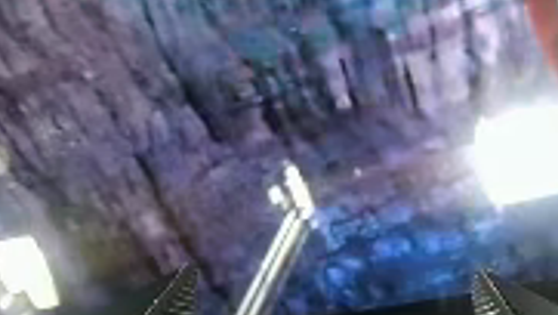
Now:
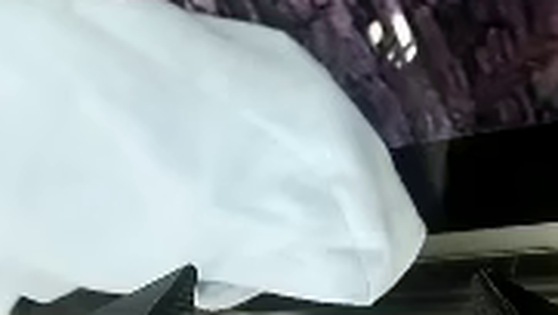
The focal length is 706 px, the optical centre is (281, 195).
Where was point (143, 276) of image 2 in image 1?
out of view
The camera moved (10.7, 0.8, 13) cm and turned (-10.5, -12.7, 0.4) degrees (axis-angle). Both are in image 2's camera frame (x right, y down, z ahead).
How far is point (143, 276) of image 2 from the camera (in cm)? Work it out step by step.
Same point in image 1: out of view, so can't triangulate
Depth ≈ 31.9 cm
